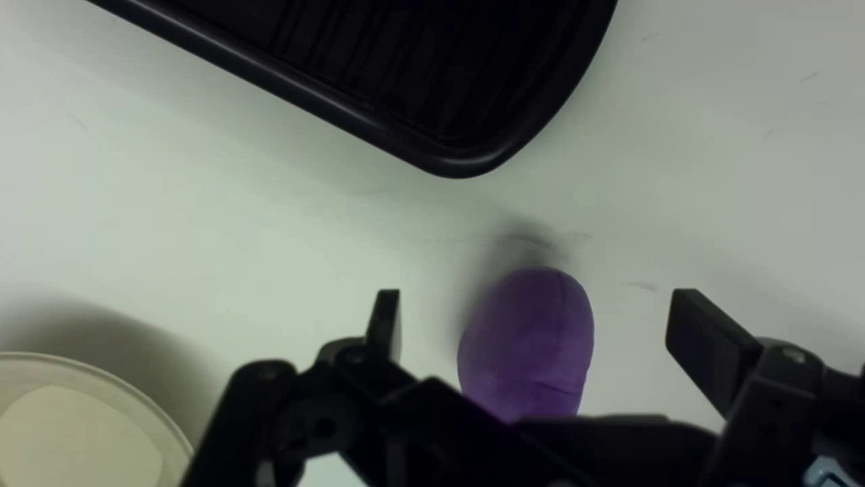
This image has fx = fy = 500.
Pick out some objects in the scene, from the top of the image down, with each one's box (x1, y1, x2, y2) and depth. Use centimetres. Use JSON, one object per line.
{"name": "black plastic tray", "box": [90, 0, 616, 178], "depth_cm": 24.2}
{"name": "purple toy eggplant", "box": [458, 267, 594, 422], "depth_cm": 21.6}
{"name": "white bowl", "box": [0, 352, 192, 487], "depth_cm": 27.2}

